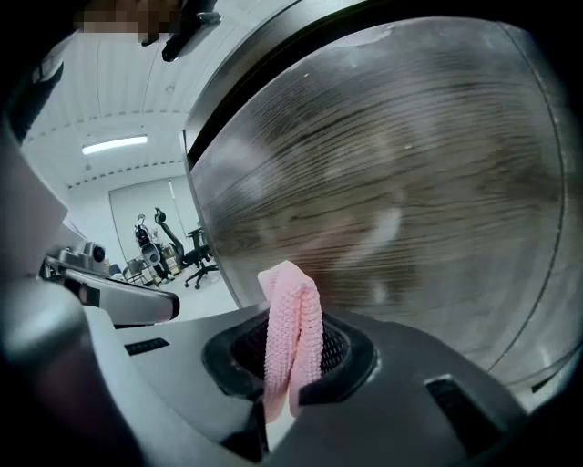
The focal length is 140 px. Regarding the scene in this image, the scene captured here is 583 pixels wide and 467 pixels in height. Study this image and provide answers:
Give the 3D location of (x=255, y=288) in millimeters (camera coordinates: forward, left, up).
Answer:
(168, 49, -73)

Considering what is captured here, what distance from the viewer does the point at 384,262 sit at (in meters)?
0.08

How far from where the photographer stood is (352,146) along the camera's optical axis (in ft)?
0.22

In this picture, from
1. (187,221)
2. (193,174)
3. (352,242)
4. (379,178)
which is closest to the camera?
(379,178)

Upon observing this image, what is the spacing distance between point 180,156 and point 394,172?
4.67 metres

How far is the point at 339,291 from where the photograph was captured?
0.340ft

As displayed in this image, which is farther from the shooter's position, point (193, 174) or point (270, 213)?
point (193, 174)

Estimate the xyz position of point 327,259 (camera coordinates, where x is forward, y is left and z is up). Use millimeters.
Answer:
(101, -26, -20)

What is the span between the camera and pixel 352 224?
8.3cm

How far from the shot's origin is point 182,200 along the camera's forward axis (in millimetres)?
3362

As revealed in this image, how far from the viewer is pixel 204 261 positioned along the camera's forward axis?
1943 mm

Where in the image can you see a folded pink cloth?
(291, 342)

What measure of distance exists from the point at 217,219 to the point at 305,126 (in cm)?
14.7

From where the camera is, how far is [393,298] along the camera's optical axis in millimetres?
81

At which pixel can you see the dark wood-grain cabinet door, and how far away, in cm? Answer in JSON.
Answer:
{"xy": [402, 172], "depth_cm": 5.9}

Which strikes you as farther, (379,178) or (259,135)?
(259,135)

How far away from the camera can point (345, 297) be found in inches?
4.01

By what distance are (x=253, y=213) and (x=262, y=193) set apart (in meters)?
0.02

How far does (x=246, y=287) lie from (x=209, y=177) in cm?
15.3
